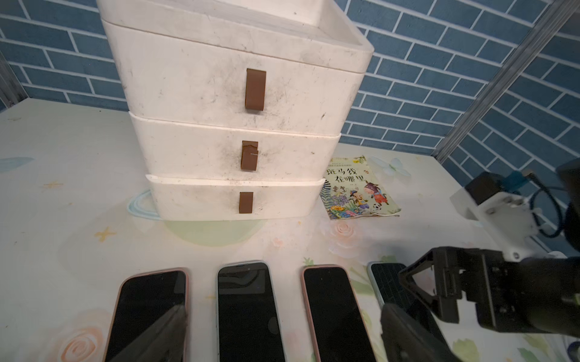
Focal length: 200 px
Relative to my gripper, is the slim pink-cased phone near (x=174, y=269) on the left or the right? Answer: Pretty sure it's left.
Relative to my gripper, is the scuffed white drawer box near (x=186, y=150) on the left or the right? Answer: Pretty sure it's left.
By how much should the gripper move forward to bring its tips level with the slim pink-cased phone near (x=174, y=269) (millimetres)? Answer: 130mm from the fingertips.
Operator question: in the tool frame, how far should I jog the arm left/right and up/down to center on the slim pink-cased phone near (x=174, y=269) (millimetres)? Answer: The gripper should go 140mm to the left and 111mm down.
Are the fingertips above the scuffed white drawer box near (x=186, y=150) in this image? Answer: No.
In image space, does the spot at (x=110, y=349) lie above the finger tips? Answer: No.
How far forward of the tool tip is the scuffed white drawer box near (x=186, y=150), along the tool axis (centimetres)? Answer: Looks like 18.9cm.
